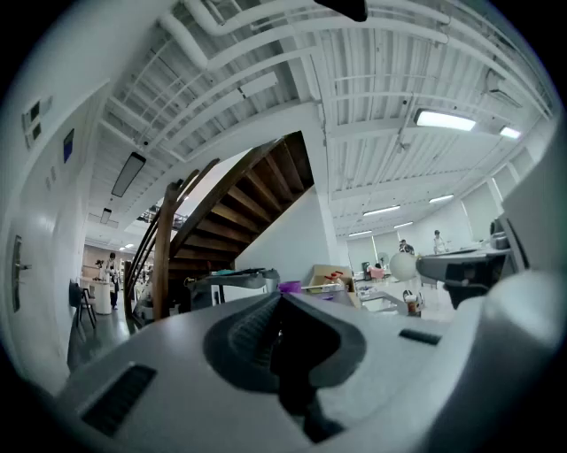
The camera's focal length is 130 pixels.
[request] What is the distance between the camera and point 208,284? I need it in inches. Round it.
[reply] Roughly 39 in from the viewpoint.
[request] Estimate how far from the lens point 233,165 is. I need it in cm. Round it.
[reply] About 139 cm from the camera.
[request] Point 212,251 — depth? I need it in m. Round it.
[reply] Around 2.04 m.
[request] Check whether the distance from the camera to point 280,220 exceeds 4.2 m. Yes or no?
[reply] No
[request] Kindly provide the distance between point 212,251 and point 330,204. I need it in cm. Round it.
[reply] Around 273 cm.
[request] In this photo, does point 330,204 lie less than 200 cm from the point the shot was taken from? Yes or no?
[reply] No
